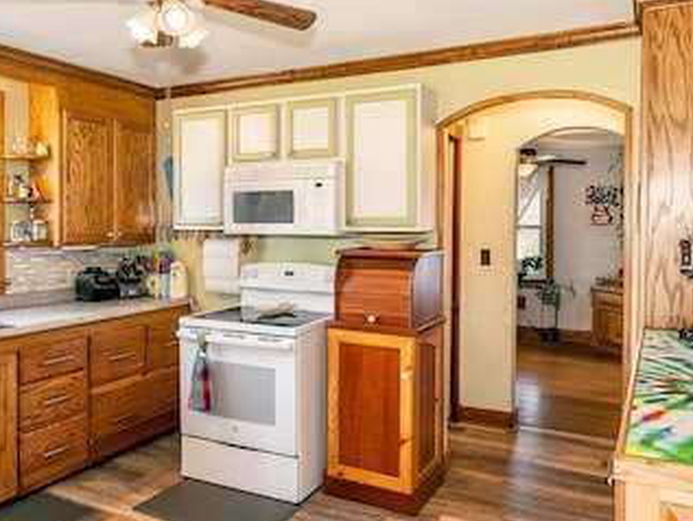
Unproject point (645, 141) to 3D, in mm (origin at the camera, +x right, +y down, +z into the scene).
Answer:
(1346, -546, 2652)

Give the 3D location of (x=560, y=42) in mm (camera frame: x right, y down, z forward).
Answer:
(1166, -1196, 3157)

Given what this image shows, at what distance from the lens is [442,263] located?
3.48m

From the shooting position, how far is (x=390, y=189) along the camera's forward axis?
11.1ft

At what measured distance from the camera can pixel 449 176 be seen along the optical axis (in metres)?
3.70

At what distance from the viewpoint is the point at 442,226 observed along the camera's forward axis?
365 centimetres

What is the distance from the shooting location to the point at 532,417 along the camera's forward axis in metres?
4.56

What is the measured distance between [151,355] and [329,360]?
4.37 ft

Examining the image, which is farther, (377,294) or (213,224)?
(213,224)

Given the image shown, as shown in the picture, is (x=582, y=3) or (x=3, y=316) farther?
(x=3, y=316)

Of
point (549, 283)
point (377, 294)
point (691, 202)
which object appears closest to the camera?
point (691, 202)

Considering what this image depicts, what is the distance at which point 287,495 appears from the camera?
310 cm

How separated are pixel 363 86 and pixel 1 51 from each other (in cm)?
217

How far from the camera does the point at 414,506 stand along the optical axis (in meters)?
3.04

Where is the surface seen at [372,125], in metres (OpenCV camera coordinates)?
(0.15, -0.80, 3.39)

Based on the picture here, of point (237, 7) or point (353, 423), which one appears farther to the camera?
point (353, 423)

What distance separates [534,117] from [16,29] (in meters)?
3.38

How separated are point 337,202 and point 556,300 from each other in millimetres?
4830

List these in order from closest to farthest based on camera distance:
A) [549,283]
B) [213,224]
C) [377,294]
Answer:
1. [377,294]
2. [213,224]
3. [549,283]

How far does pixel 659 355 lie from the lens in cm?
219

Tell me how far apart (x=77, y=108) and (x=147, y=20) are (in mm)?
2002

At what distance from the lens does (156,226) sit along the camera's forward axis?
14.5 ft

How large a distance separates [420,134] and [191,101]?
1.95 meters
